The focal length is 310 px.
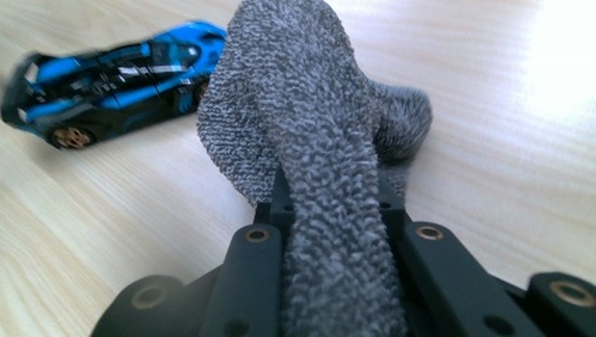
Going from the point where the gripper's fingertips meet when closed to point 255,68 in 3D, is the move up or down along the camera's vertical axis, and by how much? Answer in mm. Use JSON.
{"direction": "up", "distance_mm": 39}

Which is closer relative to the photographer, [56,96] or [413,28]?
[56,96]

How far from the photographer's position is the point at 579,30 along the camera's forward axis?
8.05 inches

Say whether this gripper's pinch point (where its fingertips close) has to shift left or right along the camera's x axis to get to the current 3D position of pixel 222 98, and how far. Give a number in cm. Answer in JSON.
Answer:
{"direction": "left", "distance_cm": 3.7}

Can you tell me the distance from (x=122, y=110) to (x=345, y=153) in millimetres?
161

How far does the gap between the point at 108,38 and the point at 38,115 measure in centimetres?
12.3

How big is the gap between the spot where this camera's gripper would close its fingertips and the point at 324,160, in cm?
3.4

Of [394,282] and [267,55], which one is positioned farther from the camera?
[267,55]

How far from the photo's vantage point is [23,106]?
0.180m

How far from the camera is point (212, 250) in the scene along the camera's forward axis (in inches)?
5.94

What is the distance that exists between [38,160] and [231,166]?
0.529 feet

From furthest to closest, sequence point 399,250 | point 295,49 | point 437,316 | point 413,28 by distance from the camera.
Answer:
point 413,28
point 295,49
point 399,250
point 437,316

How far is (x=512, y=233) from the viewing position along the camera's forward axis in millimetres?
139

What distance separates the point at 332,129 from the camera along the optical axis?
83 mm

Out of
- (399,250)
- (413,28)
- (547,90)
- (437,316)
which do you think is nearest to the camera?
(437,316)

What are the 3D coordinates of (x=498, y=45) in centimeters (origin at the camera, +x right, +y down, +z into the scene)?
(13.6, -8.3, 20.6)

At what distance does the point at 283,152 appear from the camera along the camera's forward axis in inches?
3.34

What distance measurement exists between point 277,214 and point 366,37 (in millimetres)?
193

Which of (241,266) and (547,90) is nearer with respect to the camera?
(241,266)

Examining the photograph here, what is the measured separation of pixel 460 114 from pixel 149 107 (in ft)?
0.616

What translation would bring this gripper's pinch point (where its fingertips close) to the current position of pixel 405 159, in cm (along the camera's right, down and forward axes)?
(4.9, -1.1, 5.0)

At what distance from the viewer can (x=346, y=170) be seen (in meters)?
0.078

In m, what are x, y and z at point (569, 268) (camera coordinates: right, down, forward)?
(0.115, 0.043, 0.128)

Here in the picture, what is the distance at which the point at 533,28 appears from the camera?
0.691ft

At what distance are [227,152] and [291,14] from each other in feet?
0.184

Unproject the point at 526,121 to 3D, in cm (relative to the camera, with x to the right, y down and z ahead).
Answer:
(12.9, -2.6, 17.1)

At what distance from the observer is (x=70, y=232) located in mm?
166
